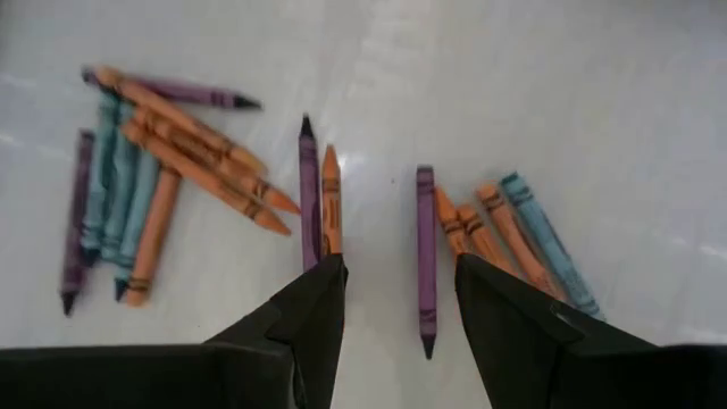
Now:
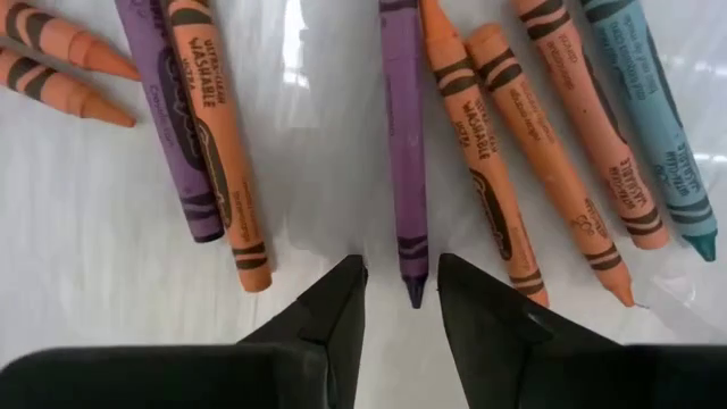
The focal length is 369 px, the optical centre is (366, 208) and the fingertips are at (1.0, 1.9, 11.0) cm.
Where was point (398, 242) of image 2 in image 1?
[419, 313]
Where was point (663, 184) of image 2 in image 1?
[567, 290]
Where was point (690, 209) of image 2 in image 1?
[585, 306]
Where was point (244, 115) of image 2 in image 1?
[344, 236]
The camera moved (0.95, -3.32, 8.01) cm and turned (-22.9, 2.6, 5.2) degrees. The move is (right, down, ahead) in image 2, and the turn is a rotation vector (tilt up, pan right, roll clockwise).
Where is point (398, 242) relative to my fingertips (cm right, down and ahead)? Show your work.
Match in image 1: (419, 313)
Lens distortion: small
Without the rotation = (419, 313) rotated by (22.9, -2.6, -5.2) degrees = (403, 158)
Shift in y = 158 - 242 = -84 px
Pixels from centre = 158 - 208 = -50 px
Depth = (focal length * move down - pixels from centre * move ahead) / shift = (369 * (-3.32) - (-50) * 8.01) / (-84) = (-1225.08 - (-400.5)) / (-84) = -824.58 / (-84) = 9.8 cm
Right of the camera = (x - centre x) * depth / focal length = (398 - 366) * 9.8 / 369 = 0.8 cm
Down from the camera = (y - centre y) * depth / focal length = (242 - 208) * 9.8 / 369 = 0.9 cm
From the fingertips = (right, down, depth) - fingertips = (0.8, 0.9, 9.8) - (1.0, 1.9, 11.0) = (-0.2, -1.0, -1.2) cm
Between the fingers? maybe
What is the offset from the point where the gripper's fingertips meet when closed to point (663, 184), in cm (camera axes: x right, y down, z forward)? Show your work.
Match in image 1: (567, 290)
Lens distortion: small
Without the rotation = (567, 290) rotated by (22.9, -2.6, -5.2) degrees = (546, 123)
Shift in x = 546 - 663 = -117 px
Pixels from centre = 546 - 366 = 180 px
Depth = (focal length * move right - pixels from centre * move ahead) / shift = (369 * 0.95 - 180 * 8.01) / (-117) = (350.55 - 1441.8) / (-117) = -1091.25 / (-117) = 9.3 cm
Right of the camera = (x - centre x) * depth / focal length = (663 - 366) * 9.3 / 369 = 7.5 cm
Down from the camera = (y - centre y) * depth / focal length = (184 - 208) * 9.3 / 369 = -0.6 cm
From the fingertips = (right, down, depth) - fingertips = (7.5, -0.6, 9.3) - (1.0, 1.9, 11.0) = (6.5, -2.5, -1.7) cm
Between the fingers? no
